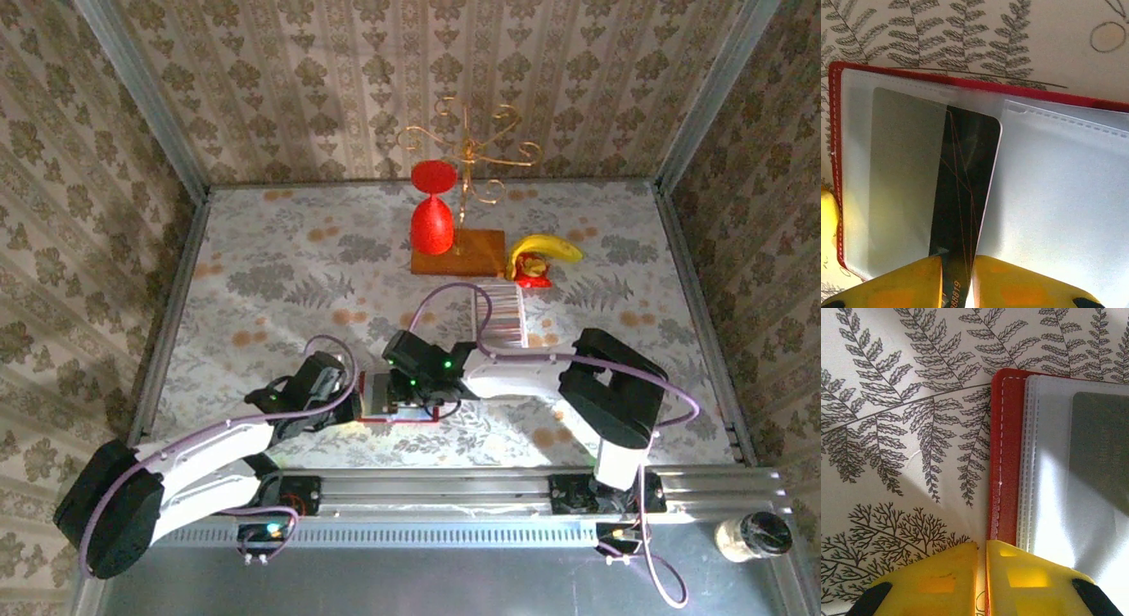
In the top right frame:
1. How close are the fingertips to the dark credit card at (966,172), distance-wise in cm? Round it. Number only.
3
